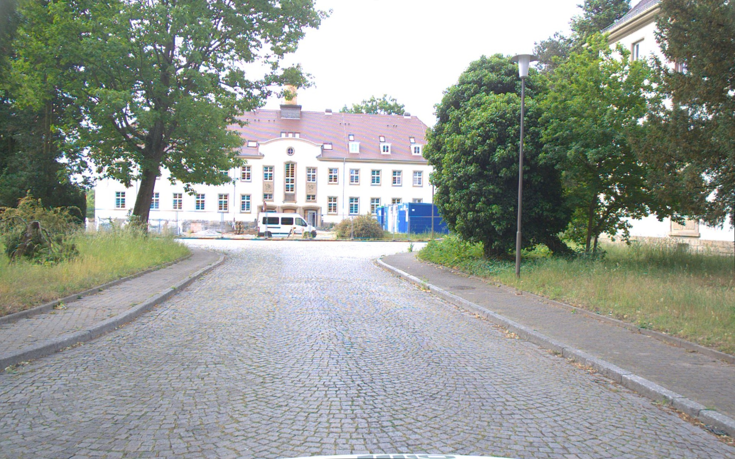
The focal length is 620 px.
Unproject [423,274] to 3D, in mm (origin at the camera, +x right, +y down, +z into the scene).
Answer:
(1583, 1444, 19369)

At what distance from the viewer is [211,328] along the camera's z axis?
9.31 meters

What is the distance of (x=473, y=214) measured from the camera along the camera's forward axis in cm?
1827

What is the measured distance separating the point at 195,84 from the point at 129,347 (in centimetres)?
1816

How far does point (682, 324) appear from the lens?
8.92 meters

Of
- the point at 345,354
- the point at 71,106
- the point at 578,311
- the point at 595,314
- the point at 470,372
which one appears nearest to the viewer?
the point at 470,372

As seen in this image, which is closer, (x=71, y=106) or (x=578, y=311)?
(x=578, y=311)

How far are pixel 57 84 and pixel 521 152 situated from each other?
61.6 feet

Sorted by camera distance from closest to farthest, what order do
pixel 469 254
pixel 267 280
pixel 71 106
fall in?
1. pixel 267 280
2. pixel 469 254
3. pixel 71 106

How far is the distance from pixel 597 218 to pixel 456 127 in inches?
226

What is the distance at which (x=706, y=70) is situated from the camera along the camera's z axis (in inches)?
477

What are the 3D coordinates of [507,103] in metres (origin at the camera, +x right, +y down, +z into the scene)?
(4.03, -3.51, 18.65)

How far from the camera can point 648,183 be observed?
46.4 ft

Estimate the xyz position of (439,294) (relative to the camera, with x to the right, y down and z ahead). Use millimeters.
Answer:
(1561, 1564, 14671)

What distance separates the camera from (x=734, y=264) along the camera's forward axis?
53.9 feet

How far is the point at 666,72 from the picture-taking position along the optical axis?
1456cm

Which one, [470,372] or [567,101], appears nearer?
[470,372]

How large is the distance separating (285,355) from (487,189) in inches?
466

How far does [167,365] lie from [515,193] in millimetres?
13350

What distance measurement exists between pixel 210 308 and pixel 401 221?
45339mm

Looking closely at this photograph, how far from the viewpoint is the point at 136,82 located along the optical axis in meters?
29.2

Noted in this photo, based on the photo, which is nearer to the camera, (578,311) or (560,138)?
(578,311)

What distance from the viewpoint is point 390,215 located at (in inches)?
2501
